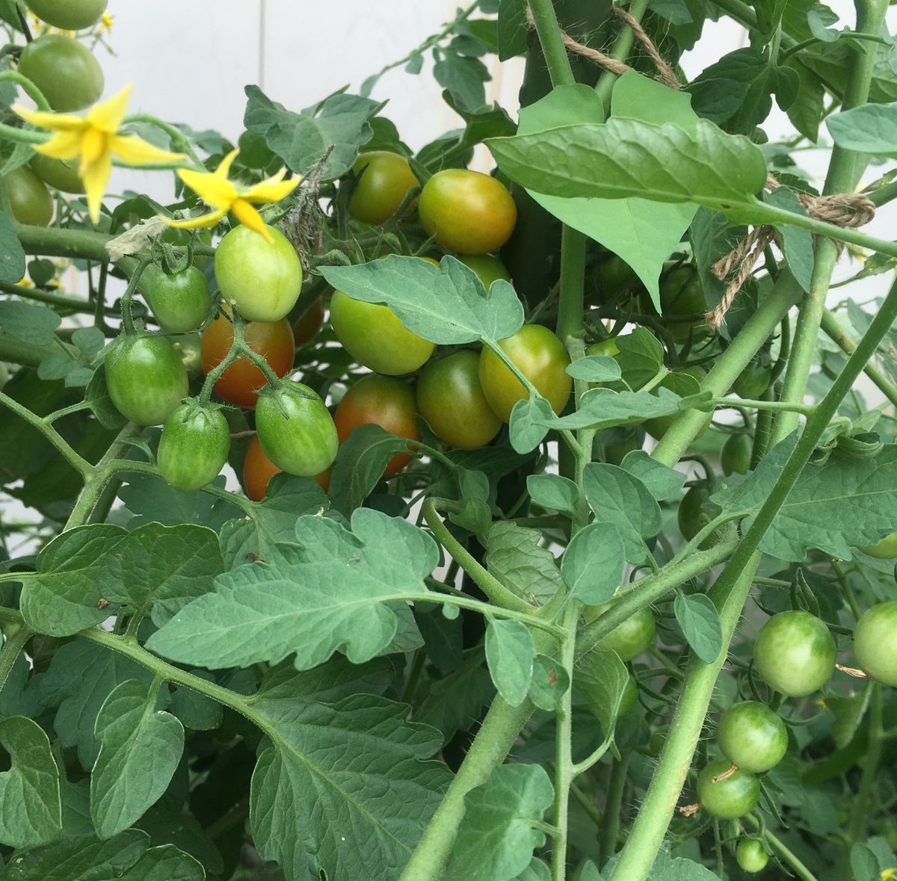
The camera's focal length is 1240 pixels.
**How far is the reddish tomato at (380, 412) located from the yellow star-shaped flower at (95, 143)? Measure in m. Answer in a sentence.**
A string stretched from the reddish tomato at (380, 412) to the yellow star-shaped flower at (95, 143) would measure 0.195 m.

**Does the reddish tomato at (380, 412) surpass 0.02 m in width? Answer yes or no.**
yes

**How long is the small round green tomato at (377, 336) at its longest point? Measure in m. Answer in a sentence.**
The physical length of the small round green tomato at (377, 336) comes to roughly 0.035 m.

**Can I get the width of the yellow star-shaped flower at (95, 143)? Measure in m. Answer in a sentence.**
Measured across, the yellow star-shaped flower at (95, 143) comes to 0.036 m.

**If you measured from the camera, would the yellow star-shaped flower at (95, 143) or the reddish tomato at (380, 412) be closer? Answer in a sentence.**
In this photo, of the yellow star-shaped flower at (95, 143) and the reddish tomato at (380, 412), the one closer to the camera is the yellow star-shaped flower.

**Tell me how far into the scene the small round green tomato at (377, 336) sits, measured from the camera. Measure in m. Answer in a sentence.**
The z-distance from the camera to the small round green tomato at (377, 336) is 0.400 m.

